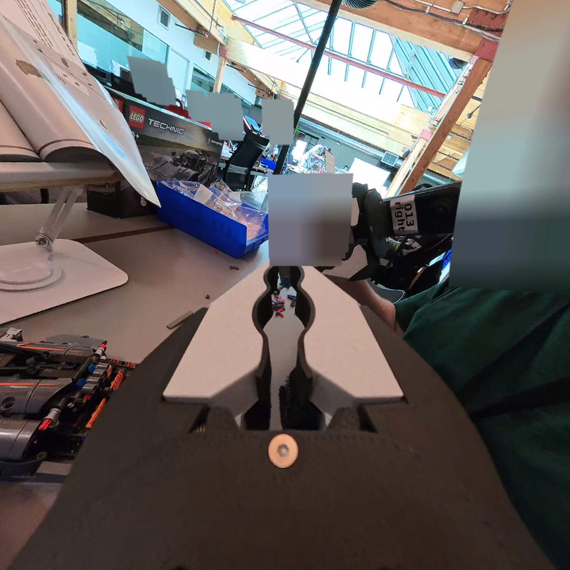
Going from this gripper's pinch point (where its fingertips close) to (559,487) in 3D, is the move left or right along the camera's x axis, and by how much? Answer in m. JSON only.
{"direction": "right", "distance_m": 0.201}

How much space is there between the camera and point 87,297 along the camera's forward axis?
1.195 ft

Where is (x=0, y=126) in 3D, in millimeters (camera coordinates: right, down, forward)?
(-281, -156, 236)

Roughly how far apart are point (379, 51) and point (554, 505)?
6.761 metres

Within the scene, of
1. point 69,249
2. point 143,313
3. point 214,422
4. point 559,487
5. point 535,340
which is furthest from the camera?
point 69,249

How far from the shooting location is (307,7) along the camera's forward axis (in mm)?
4537

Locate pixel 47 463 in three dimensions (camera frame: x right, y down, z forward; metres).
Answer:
(-0.191, 0.143, 0.192)

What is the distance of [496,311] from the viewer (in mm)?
285

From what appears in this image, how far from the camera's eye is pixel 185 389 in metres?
0.065

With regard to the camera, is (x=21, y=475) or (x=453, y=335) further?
(x=453, y=335)

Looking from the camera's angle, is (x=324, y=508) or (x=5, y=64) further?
(x=5, y=64)

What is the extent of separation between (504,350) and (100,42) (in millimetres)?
7613

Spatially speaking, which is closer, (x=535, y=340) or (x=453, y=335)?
(x=535, y=340)

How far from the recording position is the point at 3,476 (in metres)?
0.185

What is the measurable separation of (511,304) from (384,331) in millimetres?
300

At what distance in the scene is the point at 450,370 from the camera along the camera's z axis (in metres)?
0.289

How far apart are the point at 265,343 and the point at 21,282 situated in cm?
43.7

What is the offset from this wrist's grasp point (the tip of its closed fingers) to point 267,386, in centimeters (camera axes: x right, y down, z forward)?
(-2.5, 16.2, 19.5)

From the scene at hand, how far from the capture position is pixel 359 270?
0.766ft

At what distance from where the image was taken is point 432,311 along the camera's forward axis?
36.3 cm

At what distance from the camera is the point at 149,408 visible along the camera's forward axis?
0.060 meters

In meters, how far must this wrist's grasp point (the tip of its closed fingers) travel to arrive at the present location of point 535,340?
0.276

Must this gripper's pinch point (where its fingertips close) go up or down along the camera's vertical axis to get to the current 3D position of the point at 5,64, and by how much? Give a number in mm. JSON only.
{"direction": "up", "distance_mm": 208}

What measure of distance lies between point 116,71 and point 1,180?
16.648 ft

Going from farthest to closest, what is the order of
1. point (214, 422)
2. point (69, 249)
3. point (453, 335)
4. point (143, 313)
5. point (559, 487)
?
1. point (69, 249)
2. point (143, 313)
3. point (453, 335)
4. point (559, 487)
5. point (214, 422)

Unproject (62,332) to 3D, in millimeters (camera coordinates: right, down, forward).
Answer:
(-284, 60, 305)

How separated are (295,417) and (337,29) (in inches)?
278.02
